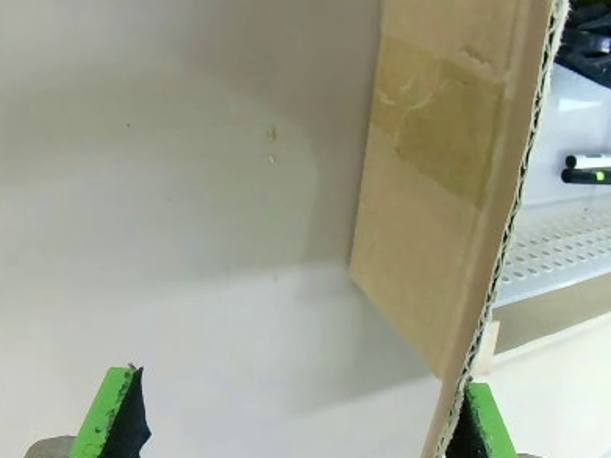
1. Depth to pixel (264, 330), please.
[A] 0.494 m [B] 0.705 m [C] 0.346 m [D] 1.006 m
[C]
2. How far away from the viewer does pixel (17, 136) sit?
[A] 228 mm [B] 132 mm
[A]
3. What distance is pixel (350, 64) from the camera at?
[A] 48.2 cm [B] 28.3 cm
[B]
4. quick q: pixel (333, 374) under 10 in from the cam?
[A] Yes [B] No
[B]
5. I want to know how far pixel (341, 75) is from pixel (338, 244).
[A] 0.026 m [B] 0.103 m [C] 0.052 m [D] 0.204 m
[B]
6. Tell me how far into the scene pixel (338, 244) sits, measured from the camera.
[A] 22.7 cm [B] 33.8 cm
[B]
